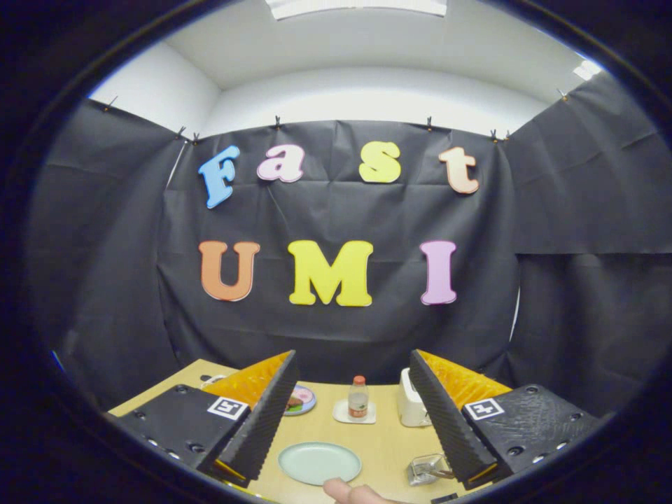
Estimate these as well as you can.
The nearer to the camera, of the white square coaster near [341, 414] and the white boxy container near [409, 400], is the white boxy container.
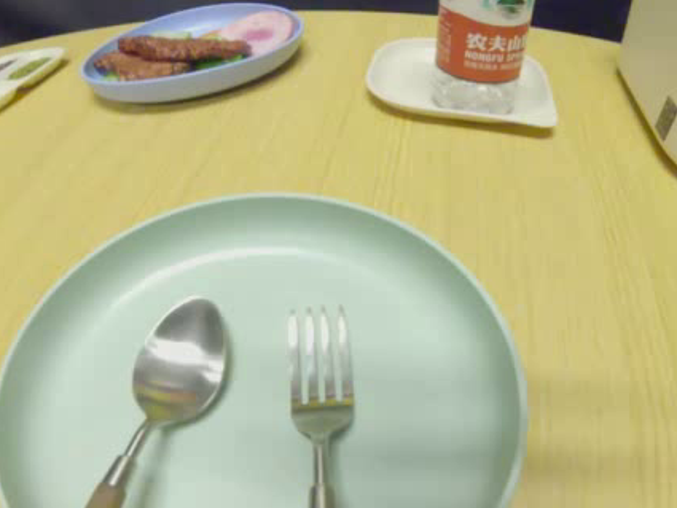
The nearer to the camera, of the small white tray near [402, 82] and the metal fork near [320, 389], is the metal fork.
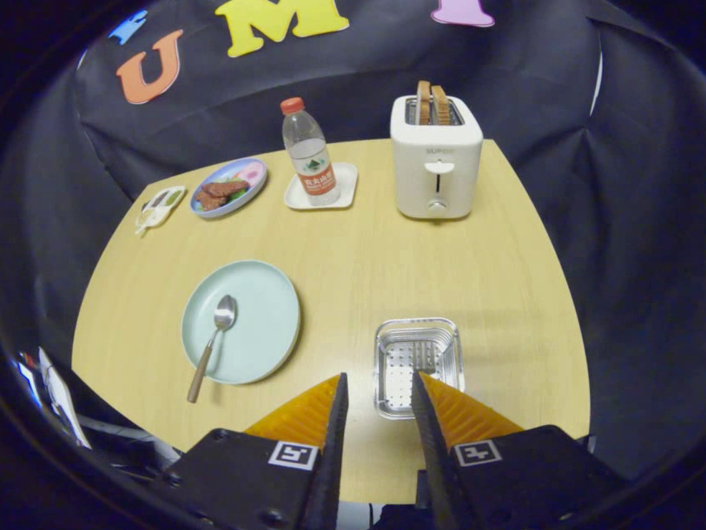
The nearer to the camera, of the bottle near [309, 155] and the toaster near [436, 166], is the toaster.
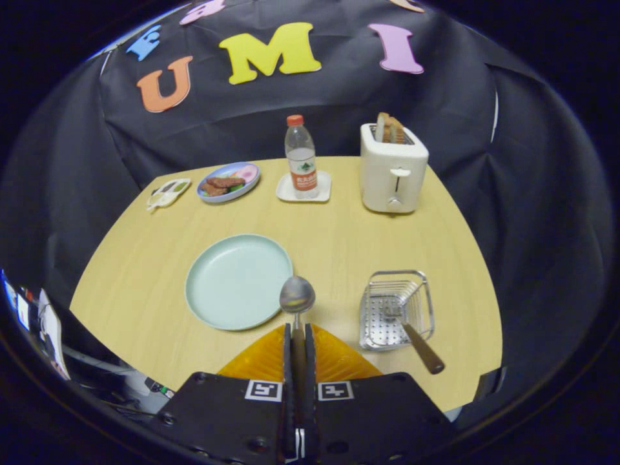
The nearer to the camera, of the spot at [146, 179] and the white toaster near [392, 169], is the white toaster near [392, 169].
